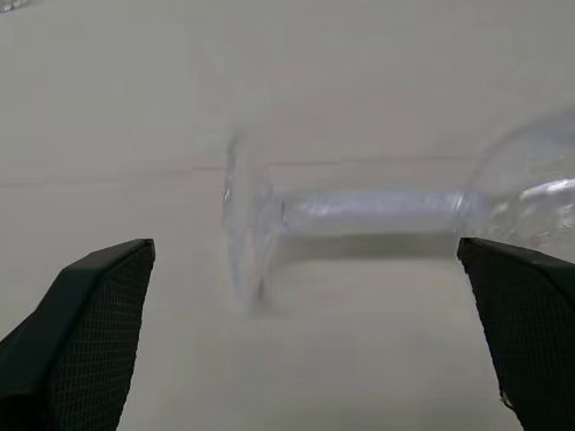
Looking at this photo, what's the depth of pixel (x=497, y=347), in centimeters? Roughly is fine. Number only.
9
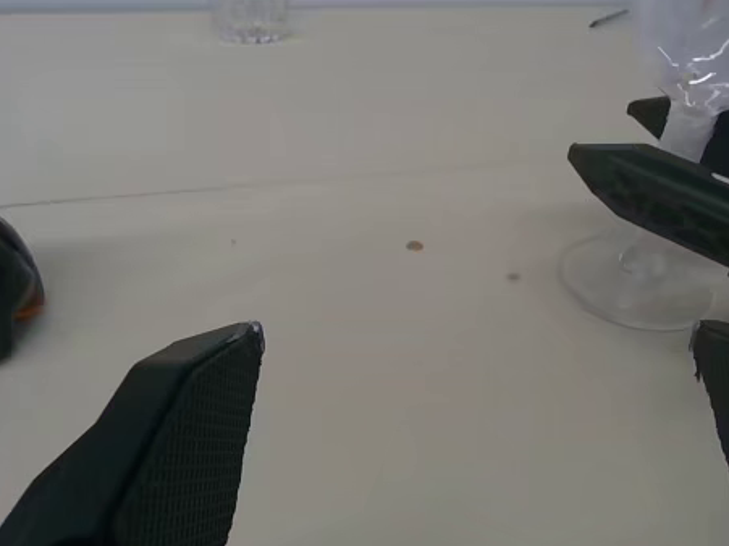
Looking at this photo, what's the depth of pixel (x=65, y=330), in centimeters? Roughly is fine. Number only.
26
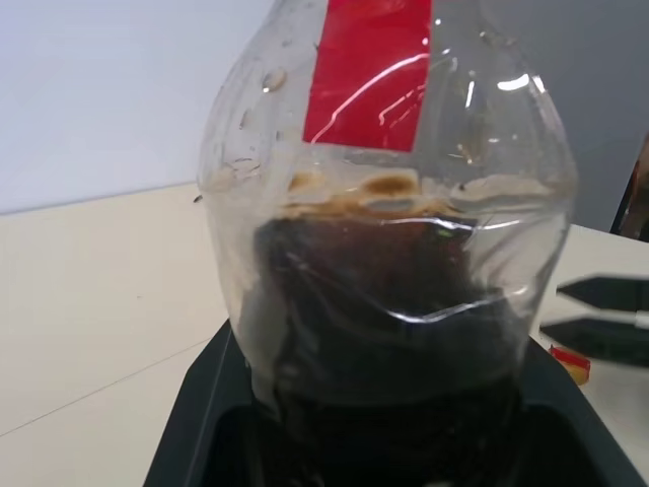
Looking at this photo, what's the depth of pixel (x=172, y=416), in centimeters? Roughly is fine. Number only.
6
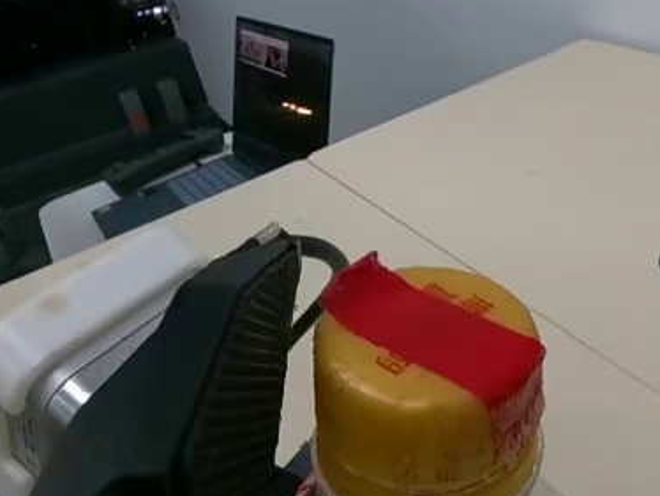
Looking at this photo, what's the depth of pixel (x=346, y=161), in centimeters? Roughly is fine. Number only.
66
